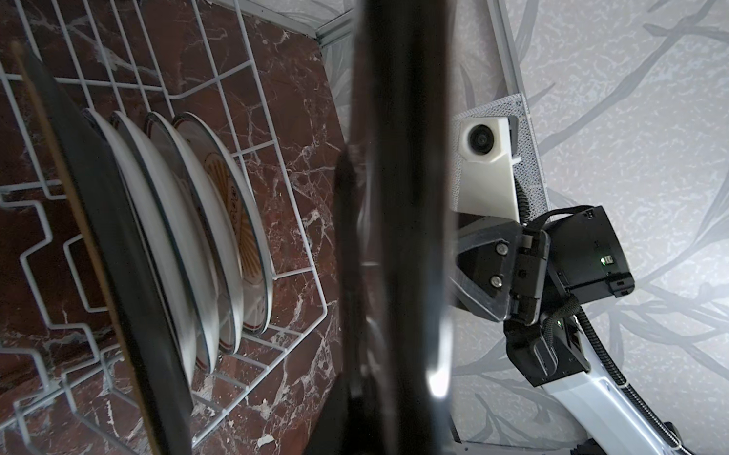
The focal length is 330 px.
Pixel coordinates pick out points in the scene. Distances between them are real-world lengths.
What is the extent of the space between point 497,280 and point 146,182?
219 mm

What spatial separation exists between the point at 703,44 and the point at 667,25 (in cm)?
6.1

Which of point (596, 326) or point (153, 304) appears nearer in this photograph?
point (153, 304)

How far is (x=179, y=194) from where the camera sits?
204 mm

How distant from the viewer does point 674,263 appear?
589mm

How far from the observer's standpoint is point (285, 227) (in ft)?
1.758

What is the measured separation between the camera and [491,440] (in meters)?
0.858

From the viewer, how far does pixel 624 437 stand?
1.127ft

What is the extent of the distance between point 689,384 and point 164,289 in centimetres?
90.2

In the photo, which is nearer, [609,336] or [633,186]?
[633,186]

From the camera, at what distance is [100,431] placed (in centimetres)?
29.8

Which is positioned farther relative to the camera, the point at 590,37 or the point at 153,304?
the point at 590,37

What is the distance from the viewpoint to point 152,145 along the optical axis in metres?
0.207

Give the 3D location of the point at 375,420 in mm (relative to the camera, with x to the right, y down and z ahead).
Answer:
(2, 38, 73)

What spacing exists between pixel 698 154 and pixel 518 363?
0.537 metres

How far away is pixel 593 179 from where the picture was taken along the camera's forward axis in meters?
0.610

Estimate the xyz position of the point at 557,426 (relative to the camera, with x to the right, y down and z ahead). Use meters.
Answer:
(0.446, 0.428, 0.769)

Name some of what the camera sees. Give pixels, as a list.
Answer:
- square plate [400, 164]
